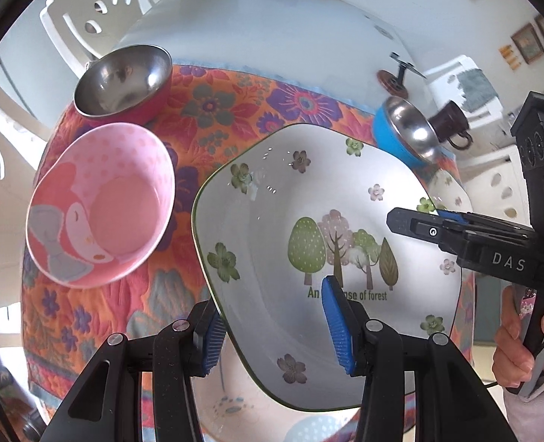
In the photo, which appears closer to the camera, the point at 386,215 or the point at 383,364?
the point at 383,364

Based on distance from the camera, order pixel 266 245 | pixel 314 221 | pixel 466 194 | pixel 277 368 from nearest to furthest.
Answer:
pixel 277 368 < pixel 266 245 < pixel 314 221 < pixel 466 194

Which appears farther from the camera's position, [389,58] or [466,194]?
[389,58]

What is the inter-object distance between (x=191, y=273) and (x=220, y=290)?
12.4 cm

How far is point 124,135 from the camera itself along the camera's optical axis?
166 mm

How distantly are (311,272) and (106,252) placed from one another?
19.7cm

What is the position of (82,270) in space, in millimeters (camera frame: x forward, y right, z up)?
(135, -152, -39)

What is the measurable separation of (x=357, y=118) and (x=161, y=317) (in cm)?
37.9

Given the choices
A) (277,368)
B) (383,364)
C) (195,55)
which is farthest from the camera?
(195,55)

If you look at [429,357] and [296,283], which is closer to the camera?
[429,357]

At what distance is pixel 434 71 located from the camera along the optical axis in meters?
0.645

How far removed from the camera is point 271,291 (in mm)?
121

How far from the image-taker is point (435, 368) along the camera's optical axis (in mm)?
47

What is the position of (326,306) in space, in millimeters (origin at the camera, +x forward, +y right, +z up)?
(103, 26, -41)

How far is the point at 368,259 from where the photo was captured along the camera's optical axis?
0.525 ft

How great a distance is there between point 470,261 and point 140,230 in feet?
0.856

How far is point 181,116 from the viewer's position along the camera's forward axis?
243mm

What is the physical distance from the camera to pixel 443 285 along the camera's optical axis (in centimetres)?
14.3

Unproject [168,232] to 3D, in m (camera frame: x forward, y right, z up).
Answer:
(0.210, -0.102, -0.011)

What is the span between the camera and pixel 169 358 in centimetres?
5.8

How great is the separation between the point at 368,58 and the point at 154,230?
57.6 cm

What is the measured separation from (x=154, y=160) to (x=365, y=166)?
18.1 centimetres

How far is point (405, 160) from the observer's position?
27.5 cm
